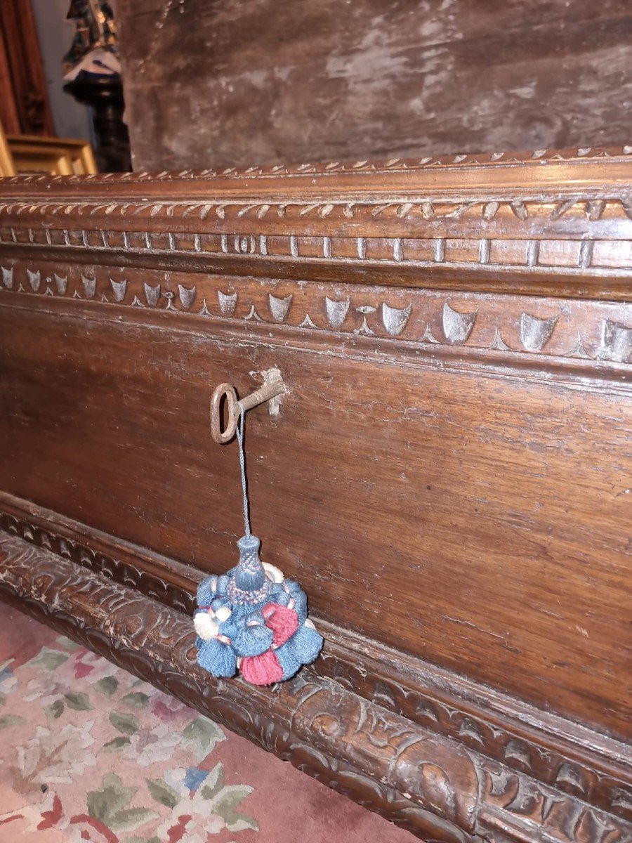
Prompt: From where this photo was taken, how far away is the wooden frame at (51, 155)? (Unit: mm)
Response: 1120 millimetres

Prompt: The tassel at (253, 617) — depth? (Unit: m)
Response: 0.475 metres

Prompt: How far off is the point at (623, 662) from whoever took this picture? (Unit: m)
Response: 0.422 metres

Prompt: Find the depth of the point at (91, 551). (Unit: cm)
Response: 66.0 centimetres

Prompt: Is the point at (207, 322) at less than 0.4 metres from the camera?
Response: Nope

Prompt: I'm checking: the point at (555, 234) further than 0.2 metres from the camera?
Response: Yep

